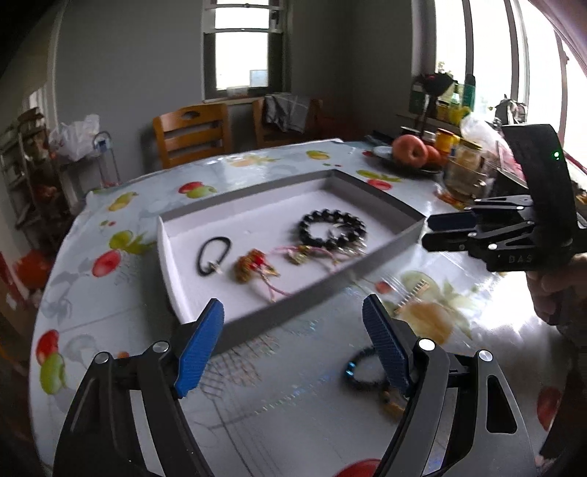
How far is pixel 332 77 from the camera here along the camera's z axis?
3.997 feet

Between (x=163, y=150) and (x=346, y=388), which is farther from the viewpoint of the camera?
(x=163, y=150)

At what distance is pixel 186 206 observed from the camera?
0.883 ft

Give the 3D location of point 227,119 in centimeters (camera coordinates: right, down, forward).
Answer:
(-36.6, -67.3, 107.1)

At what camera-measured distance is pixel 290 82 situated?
115.6 cm

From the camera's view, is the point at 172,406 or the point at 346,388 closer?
the point at 172,406

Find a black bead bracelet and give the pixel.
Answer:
(332, 228)

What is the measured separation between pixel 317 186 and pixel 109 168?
1179mm

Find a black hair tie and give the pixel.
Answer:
(214,254)

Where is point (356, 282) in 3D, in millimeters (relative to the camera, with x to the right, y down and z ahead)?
(62, 40, 220)

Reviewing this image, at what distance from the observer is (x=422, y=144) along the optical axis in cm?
44.7

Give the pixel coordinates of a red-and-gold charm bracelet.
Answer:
(255, 267)

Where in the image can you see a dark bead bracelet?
(361, 371)

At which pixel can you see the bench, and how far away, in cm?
[279, 396], 13.2 cm

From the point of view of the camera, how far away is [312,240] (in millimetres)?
251

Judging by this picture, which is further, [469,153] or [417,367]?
[469,153]

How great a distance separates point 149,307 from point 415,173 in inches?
23.88

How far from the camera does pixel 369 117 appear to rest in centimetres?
113.6

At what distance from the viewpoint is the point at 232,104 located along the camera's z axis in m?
1.056

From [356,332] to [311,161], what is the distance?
0.448 meters

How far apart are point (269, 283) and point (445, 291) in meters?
0.192

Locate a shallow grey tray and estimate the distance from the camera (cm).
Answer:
[385,257], 23.0 cm

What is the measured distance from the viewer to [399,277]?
0.741ft
